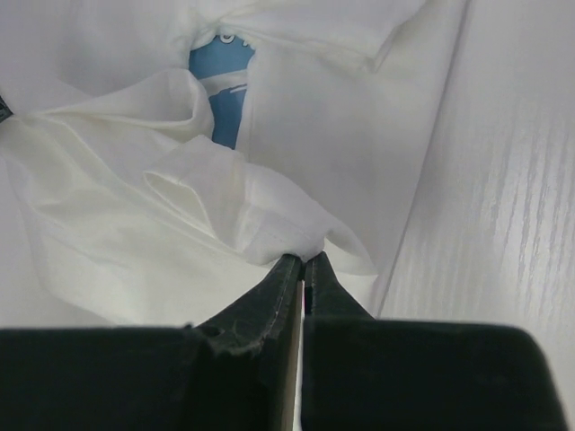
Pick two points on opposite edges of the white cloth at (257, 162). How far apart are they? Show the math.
Real size ≈ 21.6 cm
Edges: (7, 162), (421, 162)
Size in pixels = 421 - 7 = 414 px
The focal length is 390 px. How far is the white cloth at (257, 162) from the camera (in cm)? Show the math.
Distance = focal length × real size / size in pixels = 390 × 21.6 / 414 = 20.3 cm
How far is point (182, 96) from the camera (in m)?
0.209
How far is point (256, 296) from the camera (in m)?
0.095
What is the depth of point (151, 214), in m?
0.196
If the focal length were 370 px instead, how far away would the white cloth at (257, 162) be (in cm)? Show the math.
Distance = focal length × real size / size in pixels = 370 × 21.6 / 414 = 19.3 cm
